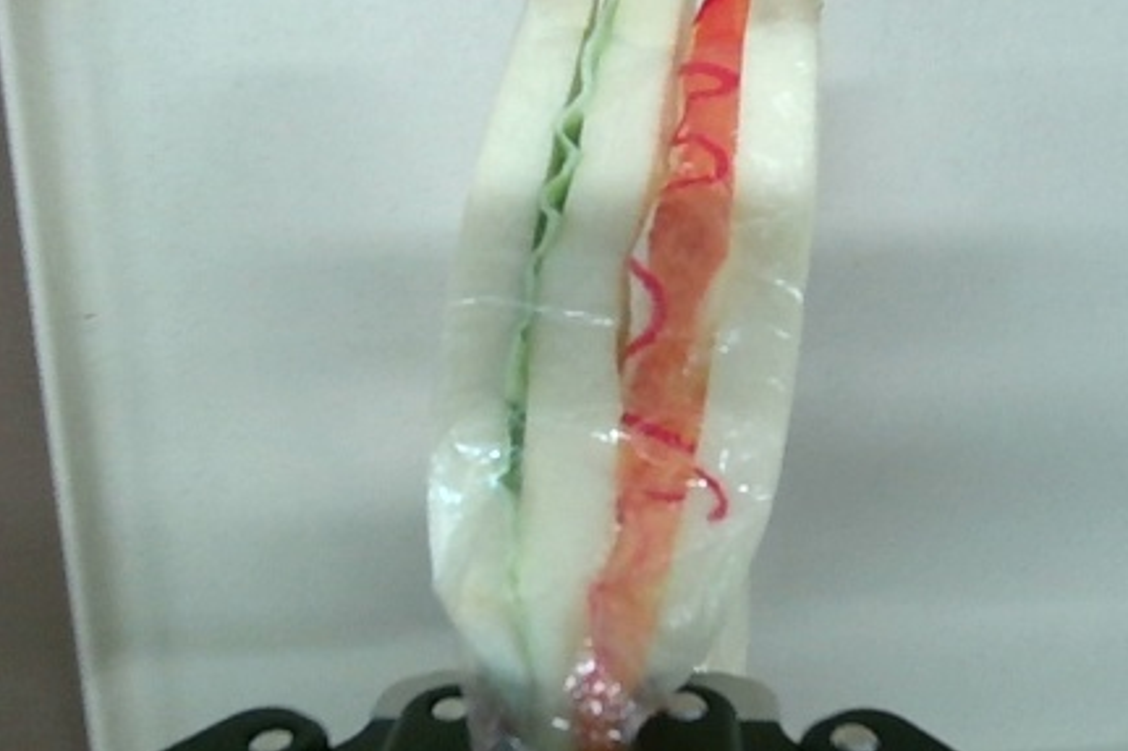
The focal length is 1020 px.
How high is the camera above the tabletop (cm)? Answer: It's 25.8 cm up.
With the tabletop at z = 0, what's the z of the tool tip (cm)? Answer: The tips are 10.9 cm up.
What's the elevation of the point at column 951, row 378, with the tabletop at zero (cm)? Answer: It's 0.0 cm up.
